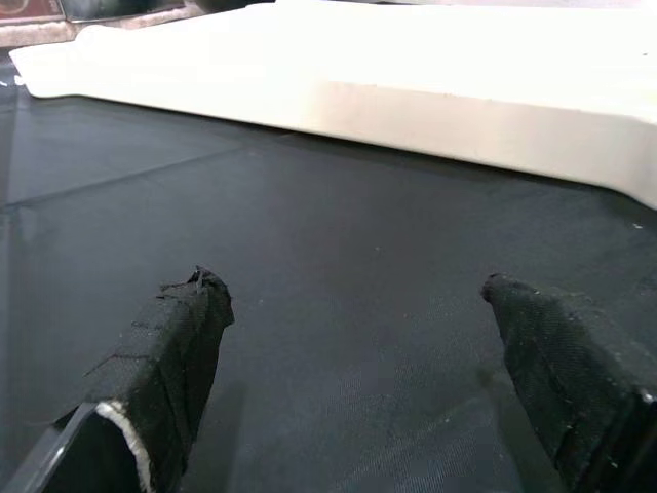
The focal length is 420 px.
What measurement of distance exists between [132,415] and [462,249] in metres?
0.164

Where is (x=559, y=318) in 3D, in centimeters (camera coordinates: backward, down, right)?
(-7.4, 1.3, 4.0)

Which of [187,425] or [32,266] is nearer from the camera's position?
[187,425]

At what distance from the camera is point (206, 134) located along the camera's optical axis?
32.5cm

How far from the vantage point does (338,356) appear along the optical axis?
150 millimetres

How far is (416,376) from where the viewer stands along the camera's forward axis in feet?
0.464

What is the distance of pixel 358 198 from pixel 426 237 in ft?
0.166

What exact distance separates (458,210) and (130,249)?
6.72 inches

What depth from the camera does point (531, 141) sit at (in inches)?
8.80

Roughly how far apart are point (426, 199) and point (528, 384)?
0.157 metres

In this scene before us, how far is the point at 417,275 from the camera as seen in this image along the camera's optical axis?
18.4 cm

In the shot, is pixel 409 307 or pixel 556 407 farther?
pixel 409 307

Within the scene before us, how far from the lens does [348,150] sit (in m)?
0.288

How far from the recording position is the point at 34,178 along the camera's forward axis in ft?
0.919

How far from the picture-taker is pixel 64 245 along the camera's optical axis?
218mm

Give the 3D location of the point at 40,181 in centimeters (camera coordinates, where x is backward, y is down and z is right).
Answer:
(-27.6, -4.4, -19.2)

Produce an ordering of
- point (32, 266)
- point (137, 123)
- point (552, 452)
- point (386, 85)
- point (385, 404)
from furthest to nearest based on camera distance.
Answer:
point (137, 123) → point (386, 85) → point (32, 266) → point (385, 404) → point (552, 452)

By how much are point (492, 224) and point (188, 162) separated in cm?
19.9

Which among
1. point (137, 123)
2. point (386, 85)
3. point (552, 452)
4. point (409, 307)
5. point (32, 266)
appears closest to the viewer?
point (552, 452)

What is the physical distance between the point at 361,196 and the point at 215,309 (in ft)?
0.521

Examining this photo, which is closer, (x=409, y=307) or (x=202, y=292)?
(x=202, y=292)

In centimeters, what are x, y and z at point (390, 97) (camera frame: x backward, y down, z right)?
(-25.2, -9.0, 3.5)

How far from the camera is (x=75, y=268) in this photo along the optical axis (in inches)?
7.96
